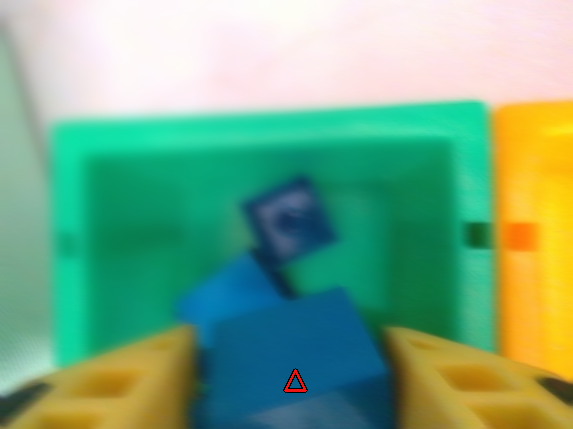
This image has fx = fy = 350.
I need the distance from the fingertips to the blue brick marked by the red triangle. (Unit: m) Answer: 0.020 metres
